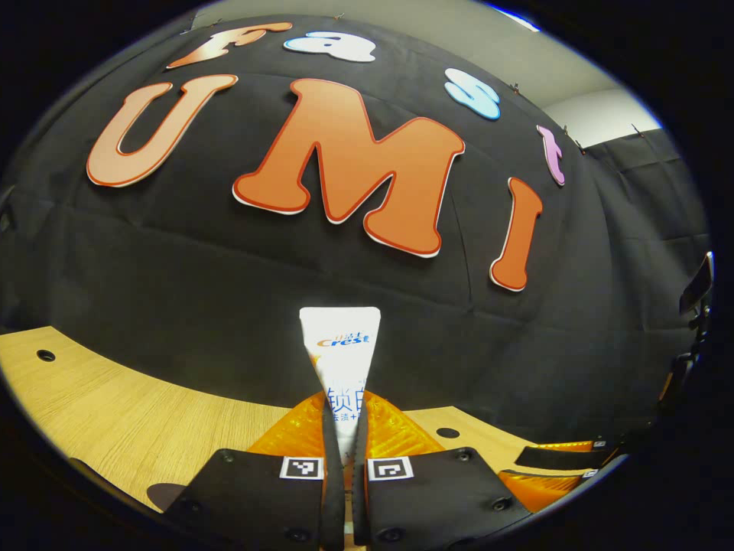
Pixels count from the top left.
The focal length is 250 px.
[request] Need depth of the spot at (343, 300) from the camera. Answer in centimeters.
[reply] 40.6 centimeters
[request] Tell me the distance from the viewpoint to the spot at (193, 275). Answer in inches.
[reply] 12.4 inches
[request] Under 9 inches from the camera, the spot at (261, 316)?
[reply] no
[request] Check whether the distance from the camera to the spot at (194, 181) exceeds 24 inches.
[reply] no
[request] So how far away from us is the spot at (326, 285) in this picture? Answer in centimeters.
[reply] 39.3 centimeters
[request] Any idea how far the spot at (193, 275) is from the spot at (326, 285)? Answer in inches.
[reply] 8.9 inches
